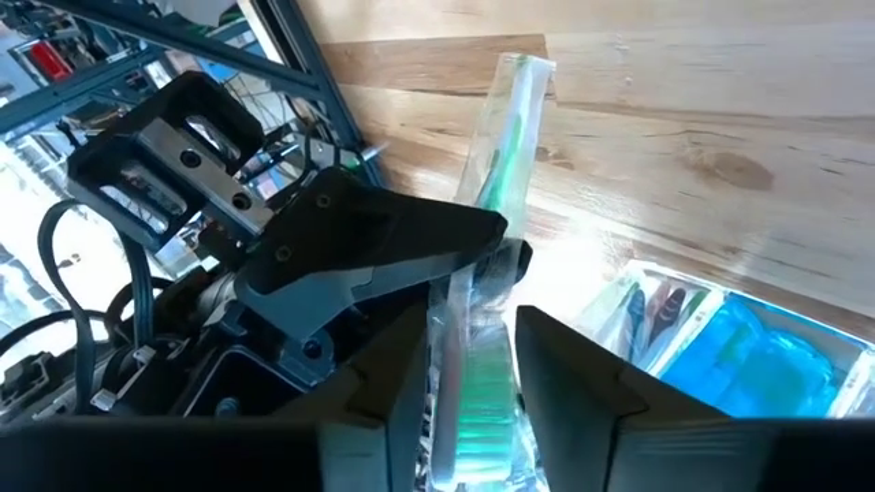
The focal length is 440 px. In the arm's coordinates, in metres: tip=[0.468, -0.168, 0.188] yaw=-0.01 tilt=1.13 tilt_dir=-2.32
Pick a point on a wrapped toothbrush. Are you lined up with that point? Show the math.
Wrapped toothbrush: pixel (470, 376)
Where the gripper would land if lowered vertically: (481, 327)
Offset right in the image ≈ 0.007 m (measured parallel to the ground, though from here the point appears left of the landing spot)
Offset up in the image ≈ -0.003 m
Image right, in the arm's axes = (cos(yaw), sin(yaw)) = (cos(-0.01), sin(-0.01)) = (1.000, -0.010)
Image up, in the arm's axes = (-sin(yaw), cos(yaw)) = (0.010, 1.000)
Move = offset right × image right + offset up × image up = 0.007 × (1.000, -0.010) + (-0.003) × (0.010, 1.000) = (0.007, -0.003) m
Goal = tip + move = (0.468, -0.168) + (0.007, -0.003) = (0.475, -0.171) m
Length of the move = √(0.007² + (-0.003)²) = 0.008 m
Lined up (within 0.02 m)? 0.008 < 0.02, so yes
